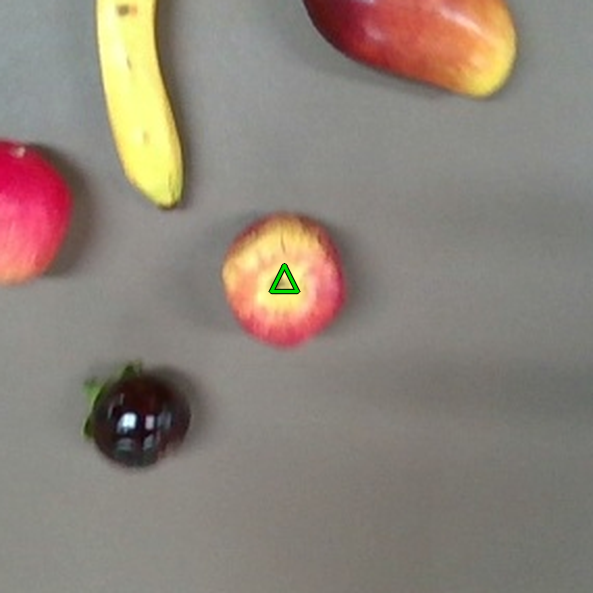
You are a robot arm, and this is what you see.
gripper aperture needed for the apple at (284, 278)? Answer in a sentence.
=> The apple at (284, 278) is approximately 6.5 centimetres in width.
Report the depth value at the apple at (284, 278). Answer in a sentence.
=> The picture puts the apple at (284, 278) at a depth of 43.2 centimetres.
